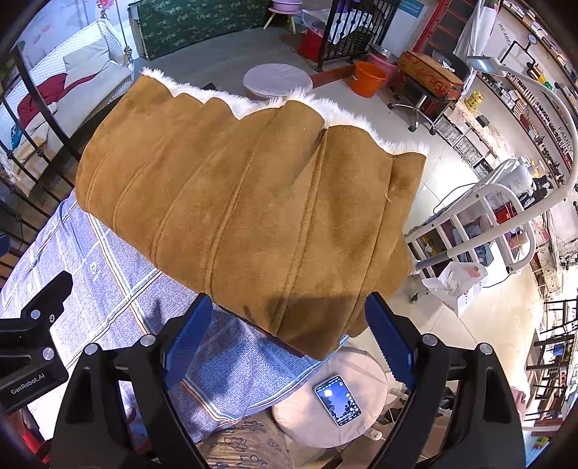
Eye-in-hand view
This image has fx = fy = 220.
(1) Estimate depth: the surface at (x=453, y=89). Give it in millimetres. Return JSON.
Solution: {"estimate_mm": 1017}
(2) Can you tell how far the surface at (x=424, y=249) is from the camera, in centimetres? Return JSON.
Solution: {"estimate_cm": 91}
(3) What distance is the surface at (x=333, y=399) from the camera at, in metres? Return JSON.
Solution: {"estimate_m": 0.43}
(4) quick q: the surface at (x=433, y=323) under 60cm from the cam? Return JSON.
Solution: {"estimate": false}
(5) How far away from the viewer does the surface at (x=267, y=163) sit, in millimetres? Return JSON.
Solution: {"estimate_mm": 195}
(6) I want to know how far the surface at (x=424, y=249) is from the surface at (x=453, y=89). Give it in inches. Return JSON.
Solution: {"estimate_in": 50}
